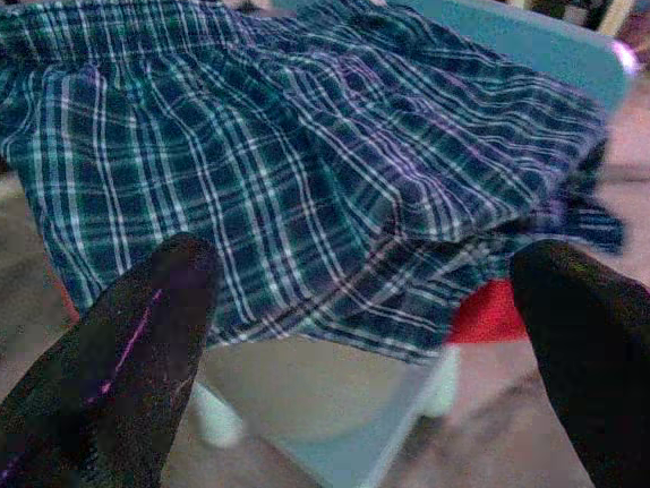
If you measured from the camera, how much farther would the shirt at (x=309, y=154) be than the point at (x=167, y=392), in inches?
Answer: 5.2
Could you estimate how far the point at (x=67, y=221) is from the camera, in inches?
Answer: 7.6
how far away is the point at (x=48, y=220) from the camera in this shot
(in inches)
Answer: 7.5
Which sits further from the lens, the point at (x=632, y=302) or the point at (x=24, y=52)?
Answer: point at (x=24, y=52)
What distance is the point at (x=597, y=112) from the camera at, in inches?
Answer: 10.4
What's the z-distance of the point at (x=377, y=239) from the camera, in inches?
Answer: 7.5
